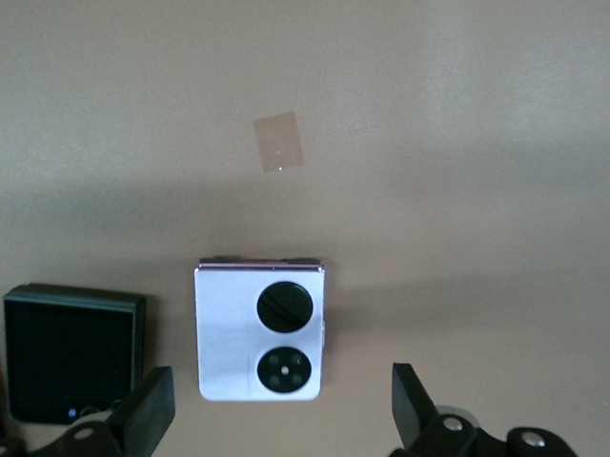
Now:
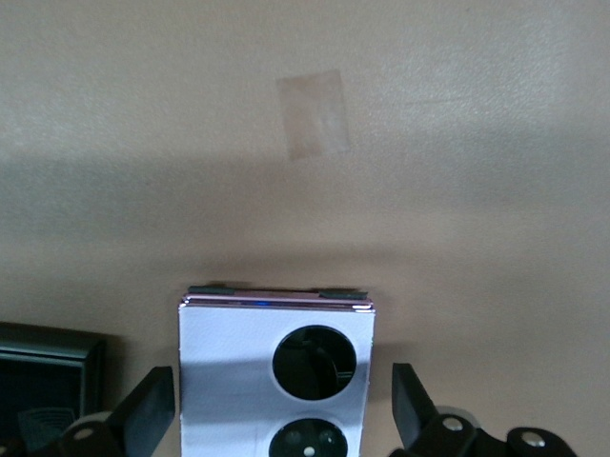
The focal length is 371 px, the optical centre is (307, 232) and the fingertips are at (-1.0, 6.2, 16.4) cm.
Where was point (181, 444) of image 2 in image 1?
[198, 366]
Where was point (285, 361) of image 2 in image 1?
[265, 306]
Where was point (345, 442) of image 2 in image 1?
[309, 363]
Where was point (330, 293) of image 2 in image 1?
[294, 261]
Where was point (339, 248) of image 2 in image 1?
[301, 230]
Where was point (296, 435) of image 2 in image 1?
[275, 359]
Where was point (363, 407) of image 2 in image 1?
[320, 338]
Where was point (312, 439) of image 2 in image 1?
[286, 361]
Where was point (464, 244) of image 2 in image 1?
[389, 226]
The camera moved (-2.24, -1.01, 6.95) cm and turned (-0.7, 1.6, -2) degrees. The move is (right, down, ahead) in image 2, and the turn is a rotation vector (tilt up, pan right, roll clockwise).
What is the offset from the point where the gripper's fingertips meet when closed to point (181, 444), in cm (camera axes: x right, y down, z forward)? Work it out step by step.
In image 1: (198, 366)
Lens distortion: small
Corrected for the turn = (198, 366) rotated by (0.7, -1.6, 2) degrees = (183, 358)
Parallax in y = 358 − 444 = -86 px
Pixels from centre = 358 − 232 = 126 px
Depth = (focal length × move down − pixels from centre × move ahead) / parallax = (371 × (-1.01) − 126 × 6.95) / (-86) = (-374.71 − 875.7) / (-86) = -1250.41 / (-86) = 14.5 cm
Right of the camera = (x − centre x) × depth / focal length = (181 − 307) × 14.5 / 371 = -4.9 cm
Down from the camera = (y − centre y) × depth / focal length = (444 − 232) × 14.5 / 371 = 8.3 cm
Offset = (right, down, depth) − fingertips = (-4.9, 8.3, 14.5) − (-1.0, 6.2, 16.4) = (-3.9, 2.1, -1.9) cm
If I closed now, would that point be between the fingertips? no
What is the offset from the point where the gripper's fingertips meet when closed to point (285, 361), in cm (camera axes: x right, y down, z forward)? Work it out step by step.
In image 1: (265, 306)
Lens distortion: small
Corrected for the turn = (265, 306) rotated by (0.7, -1.6, 2) degrees = (252, 300)
Parallax in y = 300 − 361 = -61 px
Pixels from centre = 300 − 232 = 68 px
Depth = (focal length × move down − pixels from centre × move ahead) / parallax = (371 × (-1.01) − 68 × 6.95) / (-61) = (-374.71 − 472.6) / (-61) = -847.31 / (-61) = 13.9 cm
Right of the camera = (x − centre x) × depth / focal length = (285 − 307) × 13.9 / 371 = -0.8 cm
Down from the camera = (y − centre y) × depth / focal length = (361 − 232) × 13.9 / 371 = 4.8 cm
Offset = (right, down, depth) − fingertips = (-0.8, 4.8, 13.9) − (-1.0, 6.2, 16.4) = (0.2, -1.4, -2.5) cm
If I closed now, would that point be between the fingertips? maybe
